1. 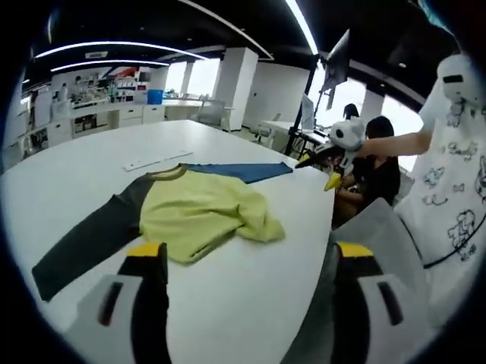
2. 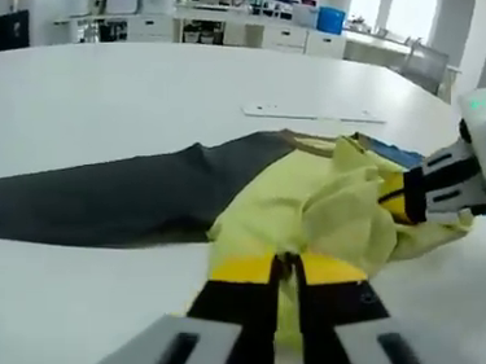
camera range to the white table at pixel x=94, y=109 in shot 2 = 16.0 inches
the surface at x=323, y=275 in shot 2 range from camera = 3.9 inches
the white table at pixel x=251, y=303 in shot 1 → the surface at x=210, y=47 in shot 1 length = 235.7 inches
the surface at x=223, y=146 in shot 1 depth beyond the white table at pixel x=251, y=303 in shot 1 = 24.3 inches
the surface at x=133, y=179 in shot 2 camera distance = 11.2 inches
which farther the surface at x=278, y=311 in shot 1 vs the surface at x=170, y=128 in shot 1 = the surface at x=170, y=128 in shot 1
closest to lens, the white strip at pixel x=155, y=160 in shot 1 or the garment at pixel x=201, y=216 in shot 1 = the garment
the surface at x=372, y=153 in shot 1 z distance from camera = 13.8 inches
